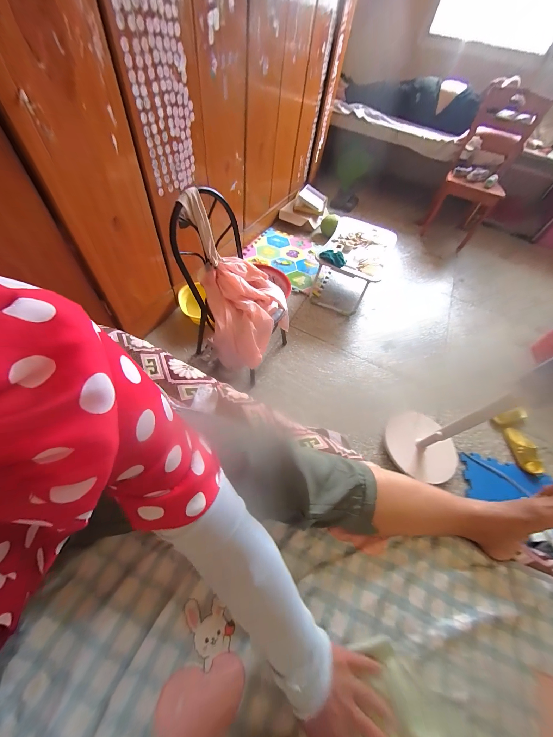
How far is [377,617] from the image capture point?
0.396 m

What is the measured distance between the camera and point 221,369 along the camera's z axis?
1.139m

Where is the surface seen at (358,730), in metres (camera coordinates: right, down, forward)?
(0.107, 0.471, 0.328)

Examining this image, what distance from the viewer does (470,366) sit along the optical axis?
134.1 cm

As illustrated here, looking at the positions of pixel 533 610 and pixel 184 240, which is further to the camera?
pixel 184 240

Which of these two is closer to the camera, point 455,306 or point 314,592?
point 314,592

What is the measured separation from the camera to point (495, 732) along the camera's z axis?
34.5 cm

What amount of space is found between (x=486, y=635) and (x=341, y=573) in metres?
0.248

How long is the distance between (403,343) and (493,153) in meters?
1.515

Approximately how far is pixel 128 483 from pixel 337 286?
5.425 feet

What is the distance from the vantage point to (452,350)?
4.573 feet

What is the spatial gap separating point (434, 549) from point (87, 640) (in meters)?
0.566

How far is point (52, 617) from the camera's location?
1.183ft

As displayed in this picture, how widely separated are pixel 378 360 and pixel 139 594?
1.248 meters

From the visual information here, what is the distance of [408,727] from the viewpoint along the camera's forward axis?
33.9 centimetres

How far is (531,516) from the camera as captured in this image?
17.72 inches

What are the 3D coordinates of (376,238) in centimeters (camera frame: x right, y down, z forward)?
(60.9, -79.1, 153.4)

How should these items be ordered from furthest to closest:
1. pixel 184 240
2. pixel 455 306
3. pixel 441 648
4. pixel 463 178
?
pixel 463 178 → pixel 455 306 → pixel 184 240 → pixel 441 648

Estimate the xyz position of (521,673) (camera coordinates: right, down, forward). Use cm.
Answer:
(36.9, 46.0, 38.0)

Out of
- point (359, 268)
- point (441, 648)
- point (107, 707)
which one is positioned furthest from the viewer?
point (359, 268)

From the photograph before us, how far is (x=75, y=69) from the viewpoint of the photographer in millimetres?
587

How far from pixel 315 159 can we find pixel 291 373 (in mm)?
1836

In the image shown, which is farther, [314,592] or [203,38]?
[203,38]
